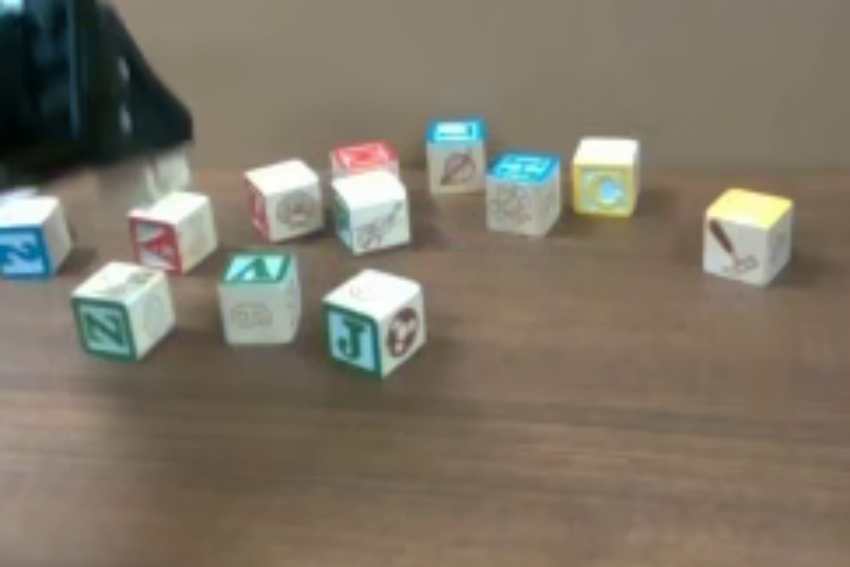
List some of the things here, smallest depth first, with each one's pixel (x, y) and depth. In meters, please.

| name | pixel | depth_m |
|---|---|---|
| letter block | [376, 323] | 0.454 |
| letter block | [124, 309] | 0.481 |
| letter block | [257, 292] | 0.487 |
| letter block | [746, 236] | 0.497 |
| letter block | [176, 232] | 0.548 |
| letter block | [372, 208] | 0.550 |
| letter block | [522, 190] | 0.554 |
| letter block | [606, 173] | 0.566 |
| letter block | [285, 194] | 0.569 |
| letter block | [372, 155] | 0.590 |
| letter block | [456, 148] | 0.601 |

